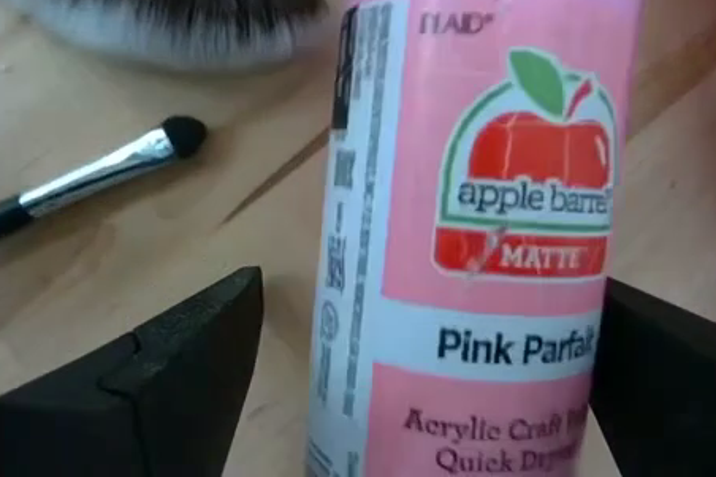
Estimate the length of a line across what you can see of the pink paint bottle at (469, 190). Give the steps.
Actual size ≈ 4.2 cm
Edge pixels: (328, 176), (610, 205)
Size in pixels = sqrt((610 - 328)^2 + (205 - 176)^2) = 283 px
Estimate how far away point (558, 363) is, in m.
0.073
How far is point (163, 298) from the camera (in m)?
0.111
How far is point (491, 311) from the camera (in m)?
0.069
